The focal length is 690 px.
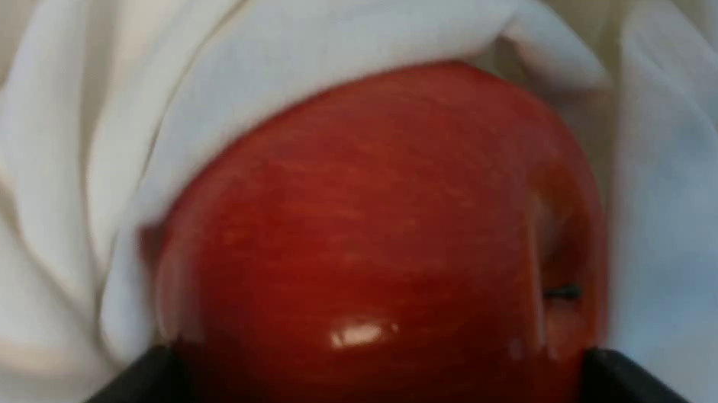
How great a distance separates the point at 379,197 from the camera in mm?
93

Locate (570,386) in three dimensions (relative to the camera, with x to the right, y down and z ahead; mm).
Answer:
(32, 28, 104)

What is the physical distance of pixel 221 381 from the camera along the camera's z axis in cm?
10.0

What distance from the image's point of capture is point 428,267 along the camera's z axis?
3.58 inches

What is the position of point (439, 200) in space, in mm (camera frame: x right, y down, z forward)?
(11, 0, 93)

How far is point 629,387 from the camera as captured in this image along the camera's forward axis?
0.318ft

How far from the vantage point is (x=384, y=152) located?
0.095 m

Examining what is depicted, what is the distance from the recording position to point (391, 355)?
0.091 metres

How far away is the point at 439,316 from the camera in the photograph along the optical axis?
0.298ft

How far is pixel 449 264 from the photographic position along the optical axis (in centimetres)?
9.1

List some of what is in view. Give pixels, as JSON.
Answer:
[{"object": "stem", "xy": [561, 291]}]
